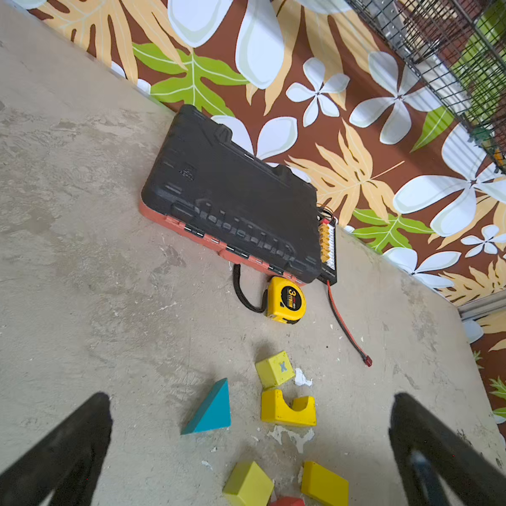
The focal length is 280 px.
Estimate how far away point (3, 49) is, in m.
0.359
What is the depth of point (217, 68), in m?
0.462
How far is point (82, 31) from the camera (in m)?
0.451
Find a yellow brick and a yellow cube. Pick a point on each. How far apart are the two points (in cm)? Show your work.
Yellow brick: pixel (299, 415), depth ≈ 31.7 cm
Yellow cube: pixel (276, 371), depth ≈ 32.6 cm
Offset in the image plane ≈ 4.9 cm
Depth offset = 32.6 − 31.7 = 0.9 cm
Distance = √(offset in the image plane² + depth offset²) = √(4.9² + 0.9²) = 5.0 cm
